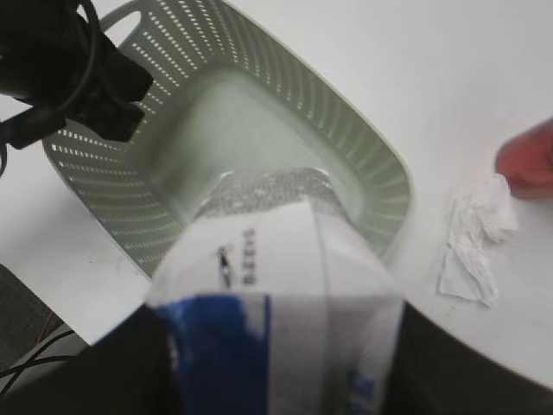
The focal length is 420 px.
**Question:** How much deeper does the spot at pixel (213,102) sit in the image than the spot at pixel (391,367)? Measure in inches. Round it. Spell it out.
**Answer:** Twelve inches

**Question:** How much distance separates the camera from the spot at pixel (1,106)? Measure in inches. Round it. Spell it out.
**Answer:** Sixteen inches

**Question:** What distance separates the spot at pixel (3,302) from the camera? Measure in inches. Round it. Spell it out.
**Answer:** Fifty-six inches

**Question:** The spot at pixel (273,401) or the spot at pixel (498,33), farther from camera?
**Answer:** The spot at pixel (498,33)

**Question:** Depth to the spot at pixel (537,303), please. Measure in inches. Round it. Spell it out.
**Answer:** Fourteen inches

**Question:** Measure the spot at pixel (3,302) to the spot at pixel (273,401), straight line. Measure in inches. Round it. Spell it out.
**Answer:** Sixty-six inches

**Question:** How far do you reckon the spot at pixel (498,33) is from the spot at pixel (391,367)? Measure in inches. Round it. Spell it out.
**Answer:** Fifteen inches

**Question:** Quick check: how far is the spot at pixel (1,106) from the spot at pixel (213,102)? Measure in inches. Round it. Spell it out.
**Answer:** Eight inches

